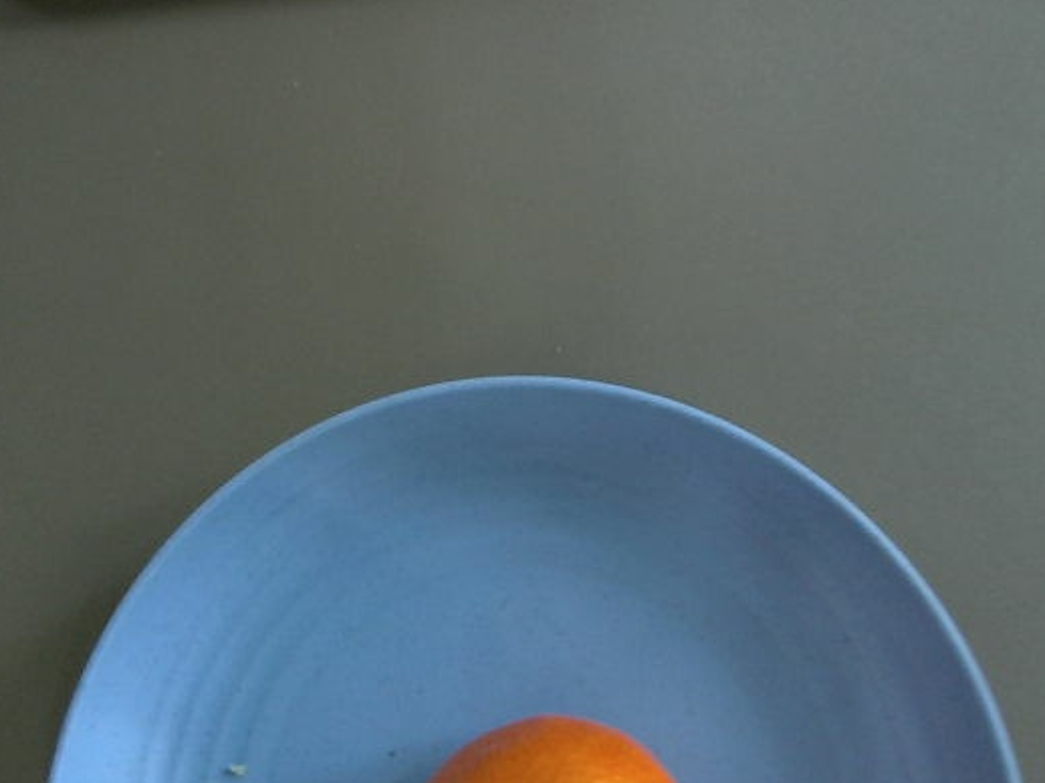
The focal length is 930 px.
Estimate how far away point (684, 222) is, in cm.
26.6
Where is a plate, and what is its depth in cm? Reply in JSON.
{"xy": [469, 555], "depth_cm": 24.6}
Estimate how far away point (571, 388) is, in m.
0.23
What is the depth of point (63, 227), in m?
0.28
